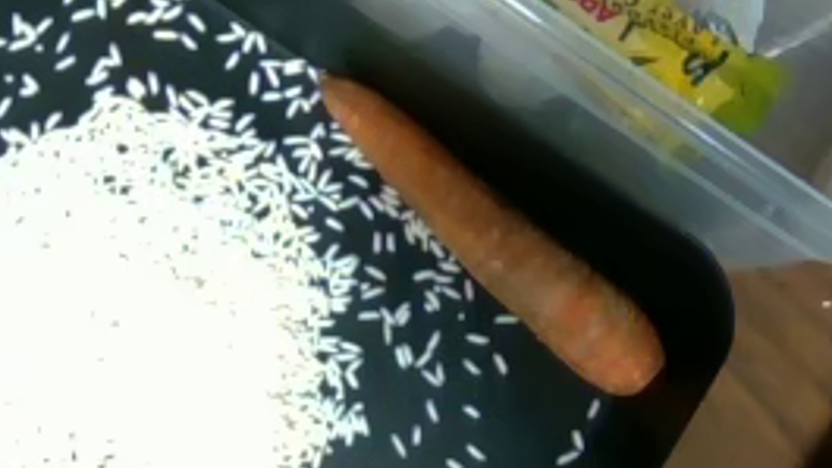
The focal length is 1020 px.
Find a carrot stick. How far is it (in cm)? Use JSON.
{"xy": [547, 287], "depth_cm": 29.1}
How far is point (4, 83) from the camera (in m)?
0.300
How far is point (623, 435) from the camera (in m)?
0.306
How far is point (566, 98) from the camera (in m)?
0.247
